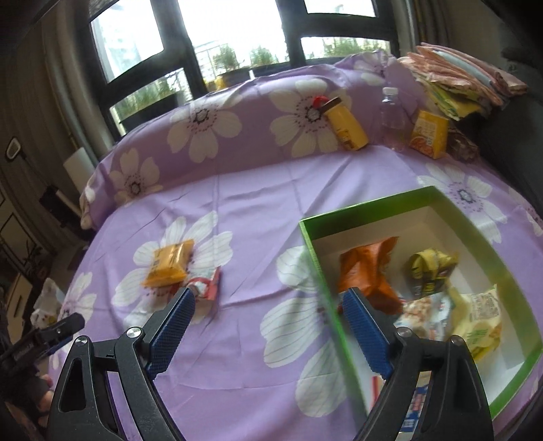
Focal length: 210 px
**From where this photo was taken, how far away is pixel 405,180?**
33.5 cm

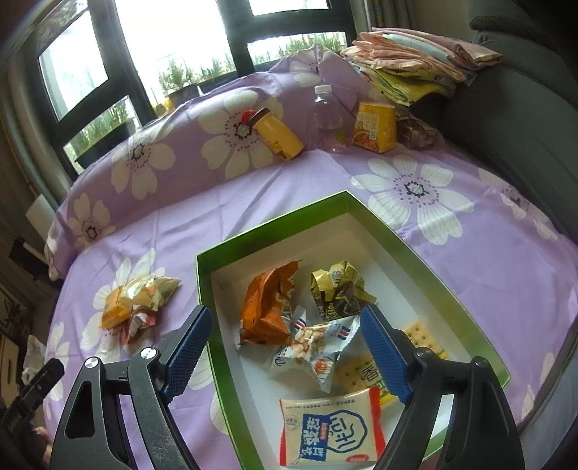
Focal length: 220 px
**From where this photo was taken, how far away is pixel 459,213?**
29.2 cm

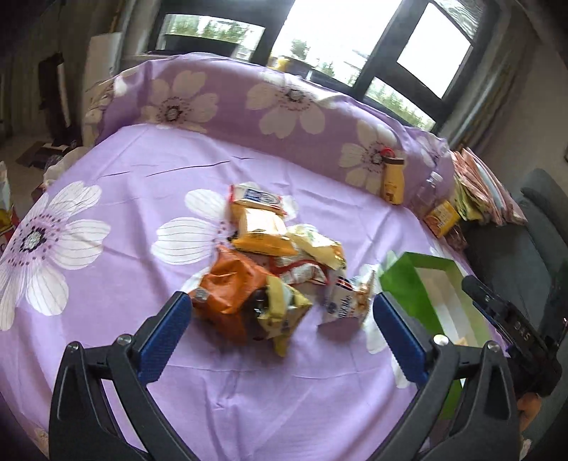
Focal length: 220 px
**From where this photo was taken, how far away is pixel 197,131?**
46.0 cm

